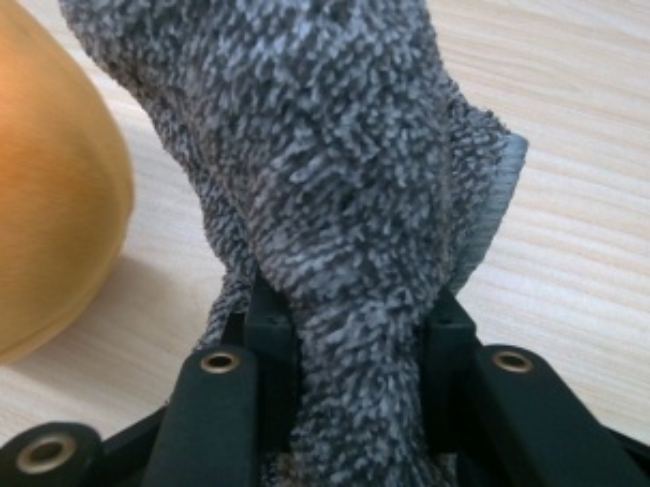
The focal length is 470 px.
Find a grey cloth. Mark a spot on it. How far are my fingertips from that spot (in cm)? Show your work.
Where the fingertips would meet: pixel (334, 284), depth ≈ 11.2 cm
Grey cloth: pixel (348, 159), depth ≈ 7.2 cm
Forward = object depth - fingertip depth = 7.2 - 11.2 = -4.0 cm
Right of the fingertips ≈ -0.1 cm
Down from the fingertips ≈ -2.1 cm
Straight-line distance = sqrt(forward^2 + right^2 + down^2) = sqrt((-4.0)^2 + (-0.1)^2 + (-2.1)^2) = 4.5 cm
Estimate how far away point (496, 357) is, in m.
0.07
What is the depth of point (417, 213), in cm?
7.5
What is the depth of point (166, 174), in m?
0.22
